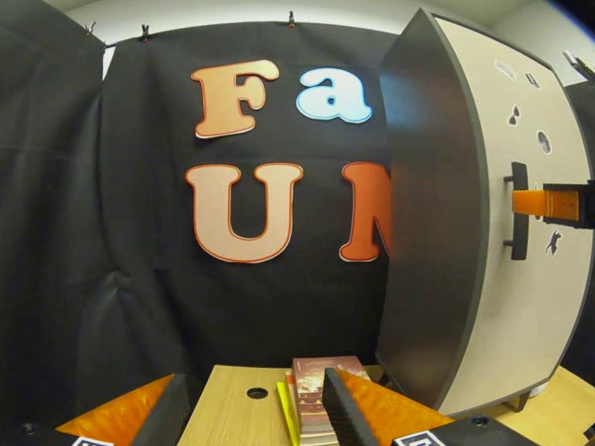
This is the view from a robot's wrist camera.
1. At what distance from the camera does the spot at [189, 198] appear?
78.4 cm
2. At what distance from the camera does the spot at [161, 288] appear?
79.1 cm
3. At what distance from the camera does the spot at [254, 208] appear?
79.1 cm
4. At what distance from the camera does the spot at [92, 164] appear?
65.9 cm
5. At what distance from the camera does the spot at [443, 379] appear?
34.2 cm
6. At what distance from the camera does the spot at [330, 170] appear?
80.0 cm
